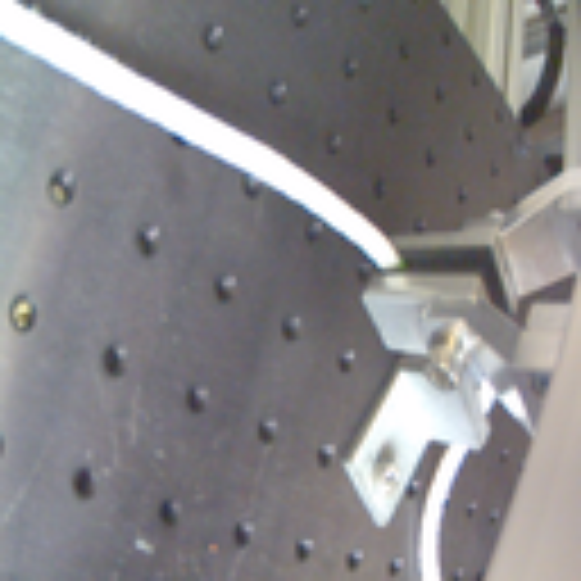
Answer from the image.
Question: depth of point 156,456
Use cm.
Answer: 11.4 cm.

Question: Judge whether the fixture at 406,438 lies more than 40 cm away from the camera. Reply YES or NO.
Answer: NO.

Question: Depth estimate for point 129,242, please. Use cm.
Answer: 11.1 cm.

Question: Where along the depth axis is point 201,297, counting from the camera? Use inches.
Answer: 4.8 in.

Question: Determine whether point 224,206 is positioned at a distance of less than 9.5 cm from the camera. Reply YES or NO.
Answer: NO.

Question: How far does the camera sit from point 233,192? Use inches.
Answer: 5.1 in.

